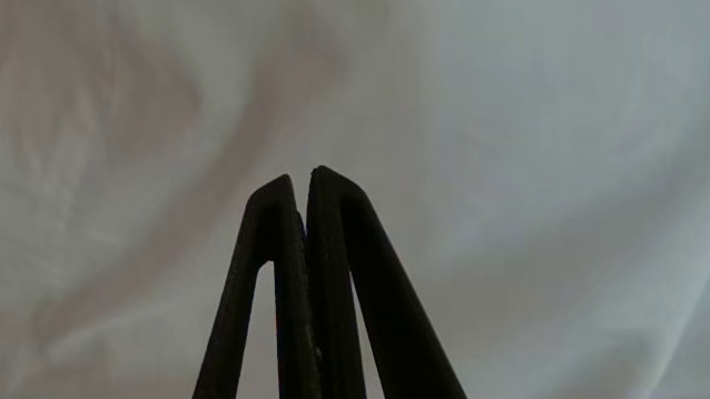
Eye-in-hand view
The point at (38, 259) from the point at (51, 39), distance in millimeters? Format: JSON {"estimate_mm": 84}
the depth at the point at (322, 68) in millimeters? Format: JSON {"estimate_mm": 176}
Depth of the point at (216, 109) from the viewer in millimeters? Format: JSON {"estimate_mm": 190}
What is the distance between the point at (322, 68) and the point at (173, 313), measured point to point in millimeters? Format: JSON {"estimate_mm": 105}
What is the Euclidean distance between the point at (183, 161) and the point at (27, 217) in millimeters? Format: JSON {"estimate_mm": 76}
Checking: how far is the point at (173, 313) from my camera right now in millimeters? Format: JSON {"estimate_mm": 234}
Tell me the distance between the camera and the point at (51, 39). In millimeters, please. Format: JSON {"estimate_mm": 207}
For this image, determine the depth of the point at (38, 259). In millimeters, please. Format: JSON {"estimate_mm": 247}
